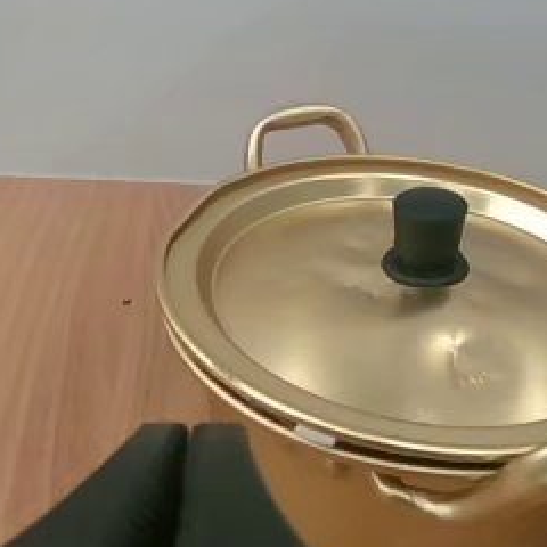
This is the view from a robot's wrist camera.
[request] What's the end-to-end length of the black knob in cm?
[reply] ~3.2 centimeters
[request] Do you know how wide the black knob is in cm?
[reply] ~2.1 centimeters
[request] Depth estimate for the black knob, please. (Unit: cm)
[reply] ~27.9 centimeters
